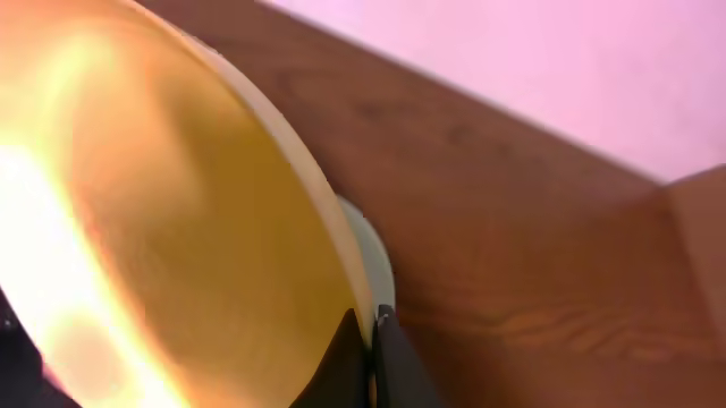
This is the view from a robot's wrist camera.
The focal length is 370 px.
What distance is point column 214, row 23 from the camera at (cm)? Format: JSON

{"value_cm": 39.7}

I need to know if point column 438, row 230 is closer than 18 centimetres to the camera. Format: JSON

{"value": false}

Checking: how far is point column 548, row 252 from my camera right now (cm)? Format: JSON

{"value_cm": 50.8}

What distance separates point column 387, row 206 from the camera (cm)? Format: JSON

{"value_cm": 41.0}

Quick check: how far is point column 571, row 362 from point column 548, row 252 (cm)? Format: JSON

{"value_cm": 14.1}

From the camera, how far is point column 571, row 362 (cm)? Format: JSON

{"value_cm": 44.9}

